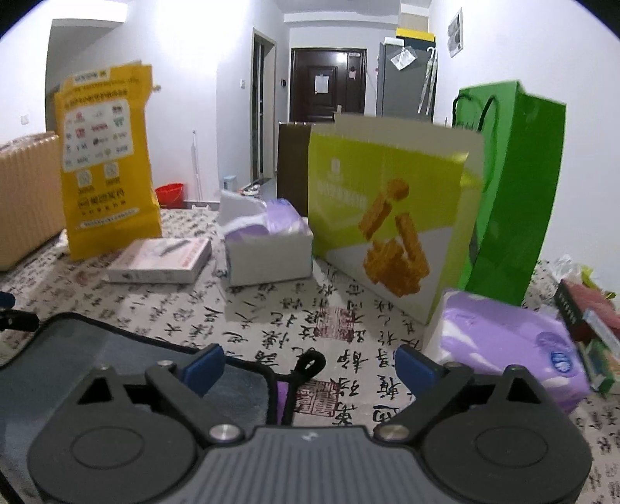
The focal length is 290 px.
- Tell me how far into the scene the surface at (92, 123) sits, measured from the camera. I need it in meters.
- Somewhere near 0.275 meters.
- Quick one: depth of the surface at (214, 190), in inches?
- Somewhere near 103.8 inches.
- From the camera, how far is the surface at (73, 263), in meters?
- I'd say 0.376 meters.
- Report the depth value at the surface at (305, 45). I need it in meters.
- The depth is 3.385 meters.
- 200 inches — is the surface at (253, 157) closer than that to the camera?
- Yes
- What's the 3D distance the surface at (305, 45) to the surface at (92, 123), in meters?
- I'd say 4.630 meters.
